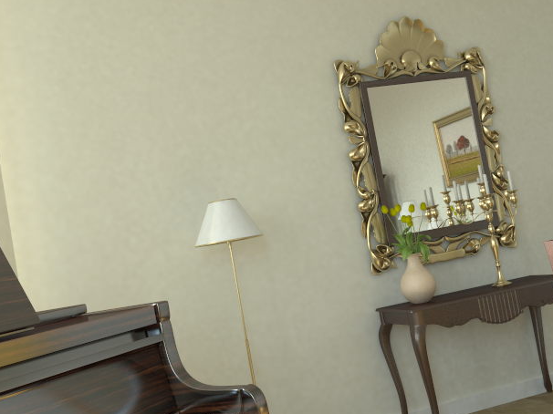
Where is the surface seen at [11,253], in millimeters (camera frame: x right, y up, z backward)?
(-1414, -251, -4372)

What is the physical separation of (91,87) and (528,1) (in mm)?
3064

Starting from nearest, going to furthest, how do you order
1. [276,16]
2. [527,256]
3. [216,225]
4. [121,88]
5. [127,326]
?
[127,326]
[216,225]
[121,88]
[276,16]
[527,256]

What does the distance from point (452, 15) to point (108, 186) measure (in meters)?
2.55

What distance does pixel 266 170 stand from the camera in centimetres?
487

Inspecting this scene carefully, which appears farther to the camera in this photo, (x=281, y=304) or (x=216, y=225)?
(x=281, y=304)

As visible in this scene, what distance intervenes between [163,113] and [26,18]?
908mm

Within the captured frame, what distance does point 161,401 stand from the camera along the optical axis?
2.08 metres

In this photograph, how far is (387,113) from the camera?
5102 mm

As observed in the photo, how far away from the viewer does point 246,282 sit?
4765 millimetres

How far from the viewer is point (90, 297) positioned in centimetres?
449

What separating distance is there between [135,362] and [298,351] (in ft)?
9.34

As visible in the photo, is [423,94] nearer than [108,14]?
No

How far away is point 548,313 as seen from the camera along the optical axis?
17.6ft

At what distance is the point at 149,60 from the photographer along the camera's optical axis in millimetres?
4722

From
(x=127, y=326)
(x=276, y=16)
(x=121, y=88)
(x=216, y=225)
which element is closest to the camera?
(x=127, y=326)

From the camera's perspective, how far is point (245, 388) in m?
2.04

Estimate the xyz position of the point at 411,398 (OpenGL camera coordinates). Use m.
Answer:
(0.84, -1.19, -5.00)

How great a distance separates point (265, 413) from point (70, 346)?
52cm

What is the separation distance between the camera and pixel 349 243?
499 cm

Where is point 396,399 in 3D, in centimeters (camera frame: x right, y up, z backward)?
(74, -119, -497)

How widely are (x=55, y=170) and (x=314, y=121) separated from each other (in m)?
1.57

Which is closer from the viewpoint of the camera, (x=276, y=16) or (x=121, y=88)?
(x=121, y=88)
